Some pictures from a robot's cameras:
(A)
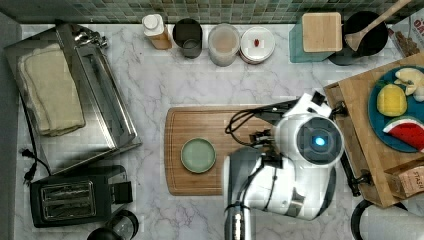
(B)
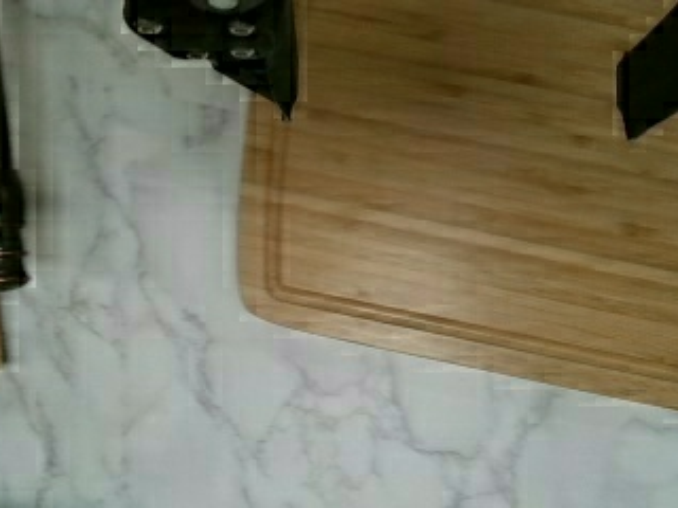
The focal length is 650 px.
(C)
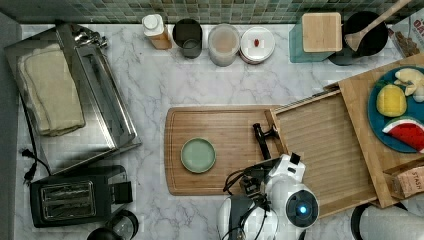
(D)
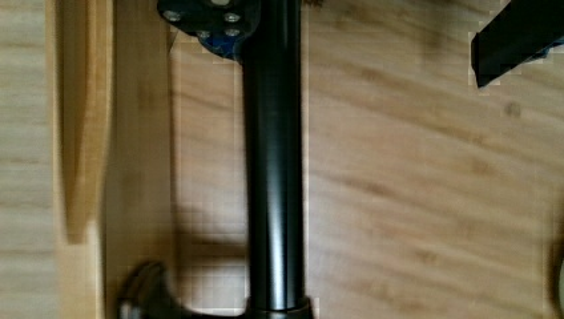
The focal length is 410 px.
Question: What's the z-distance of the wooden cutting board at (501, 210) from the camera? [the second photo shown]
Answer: approximately 380 mm

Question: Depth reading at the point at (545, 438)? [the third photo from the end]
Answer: approximately 391 mm

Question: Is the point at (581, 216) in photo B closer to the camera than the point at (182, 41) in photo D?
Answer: no

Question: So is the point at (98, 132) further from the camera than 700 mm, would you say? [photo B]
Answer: no

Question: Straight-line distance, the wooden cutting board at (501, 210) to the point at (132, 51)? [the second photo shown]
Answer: approximately 242 mm

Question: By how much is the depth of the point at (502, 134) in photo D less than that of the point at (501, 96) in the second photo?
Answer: 147 mm

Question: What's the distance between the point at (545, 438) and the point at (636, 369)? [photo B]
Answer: approximately 66 mm

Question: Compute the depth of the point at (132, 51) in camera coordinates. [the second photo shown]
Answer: approximately 397 mm

